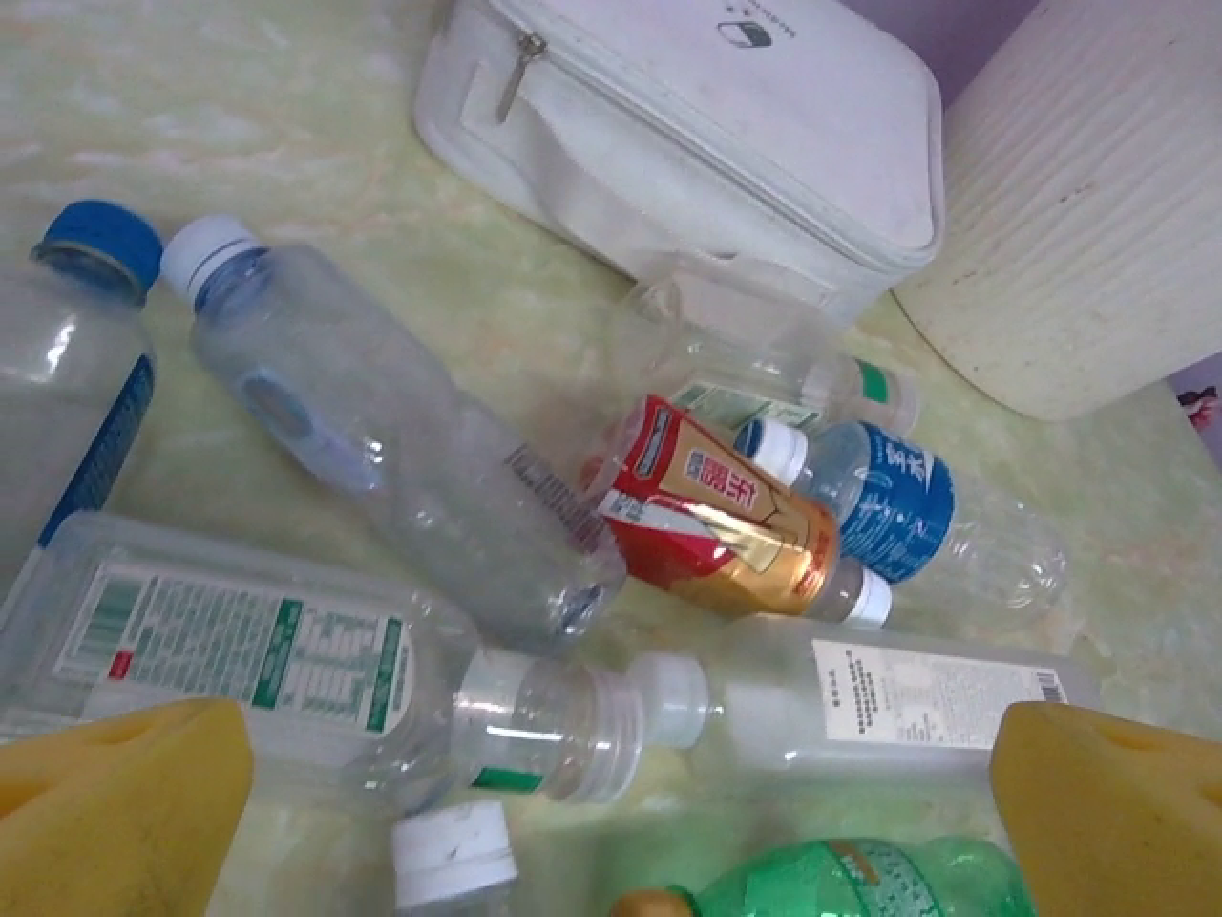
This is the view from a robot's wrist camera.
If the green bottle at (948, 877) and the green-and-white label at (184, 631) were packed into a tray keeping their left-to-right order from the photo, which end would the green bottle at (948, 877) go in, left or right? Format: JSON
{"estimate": "right"}

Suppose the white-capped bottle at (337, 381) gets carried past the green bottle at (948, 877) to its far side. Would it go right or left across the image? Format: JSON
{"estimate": "right"}

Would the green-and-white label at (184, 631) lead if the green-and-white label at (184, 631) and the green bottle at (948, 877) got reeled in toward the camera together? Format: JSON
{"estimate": "yes"}

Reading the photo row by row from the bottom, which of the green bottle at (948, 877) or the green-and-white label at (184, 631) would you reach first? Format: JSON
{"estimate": "the green bottle"}

